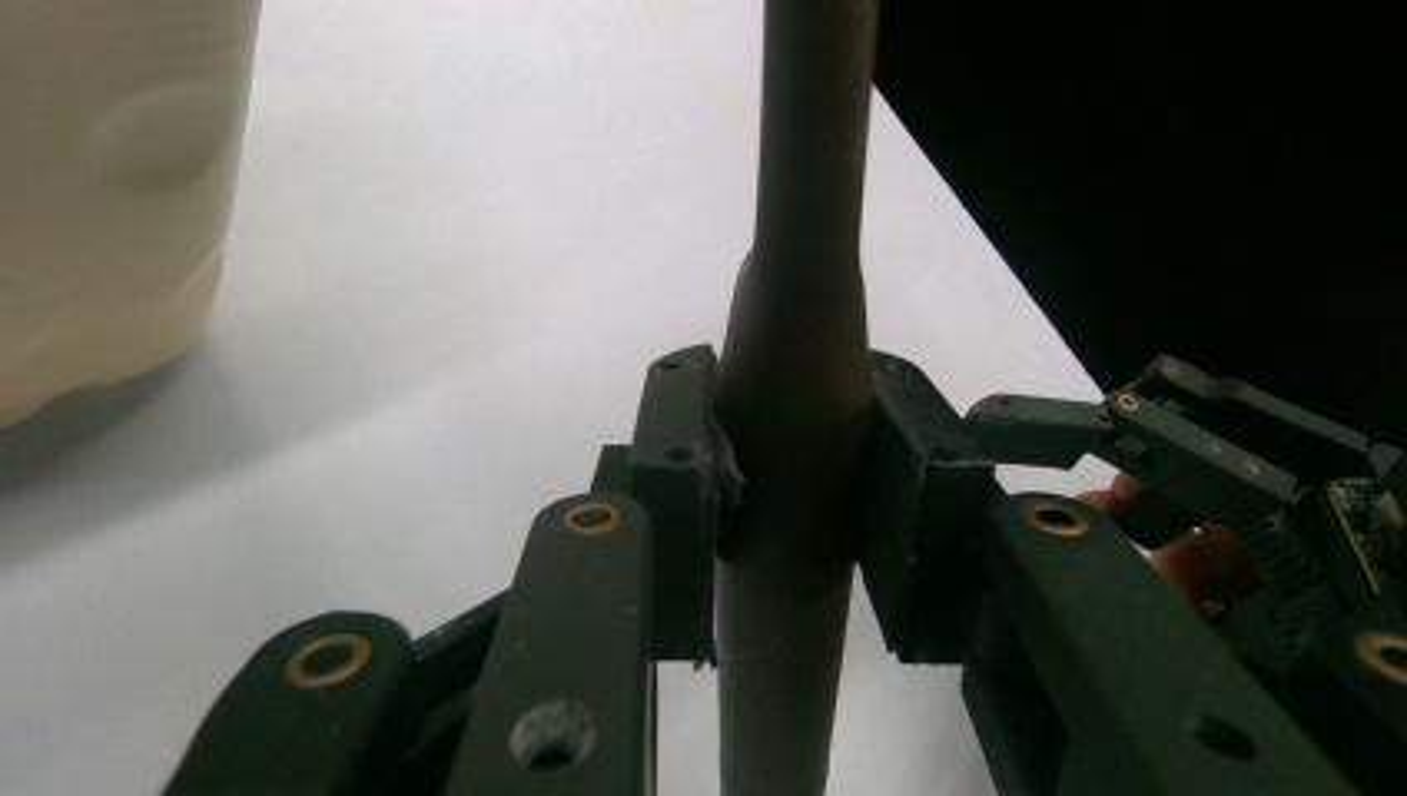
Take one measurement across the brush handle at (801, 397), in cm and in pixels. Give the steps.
Actual span ≈ 2.0 cm
Edges: (715, 397), (874, 398)
Span in the image = sqrt((874 - 715)^2 + (398 - 397)^2) = 159 px
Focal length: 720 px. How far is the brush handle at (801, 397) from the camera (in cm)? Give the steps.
Depth = focal length * actual span / span in the image = 720 * 2.0 / 159 = 9.1 cm
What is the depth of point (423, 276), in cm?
20.6
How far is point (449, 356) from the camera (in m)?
0.200
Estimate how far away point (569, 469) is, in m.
0.207
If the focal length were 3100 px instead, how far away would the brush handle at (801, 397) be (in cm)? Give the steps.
Depth = focal length * actual span / span in the image = 3100 * 2.0 / 159 = 39.0 cm
